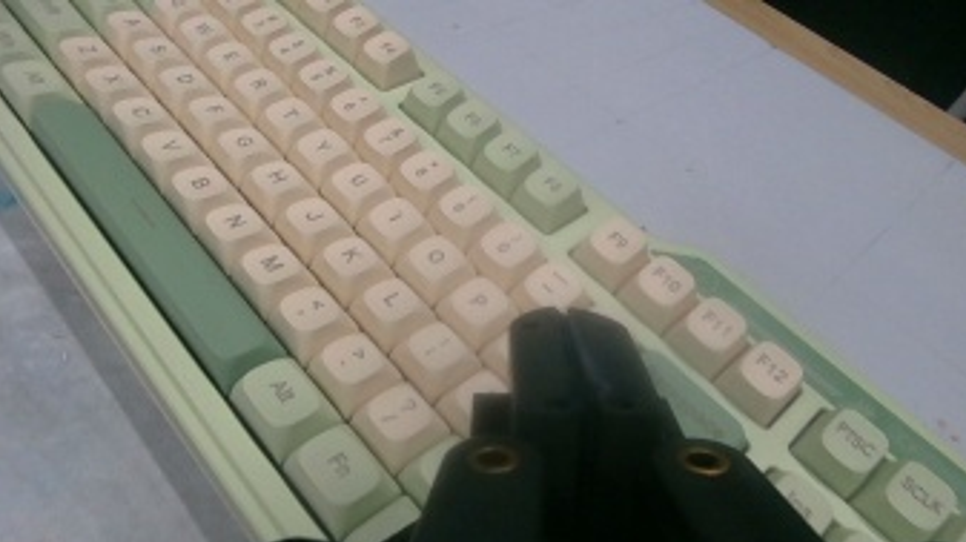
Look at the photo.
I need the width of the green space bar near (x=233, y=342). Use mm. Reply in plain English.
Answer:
I'd put it at 17 mm.
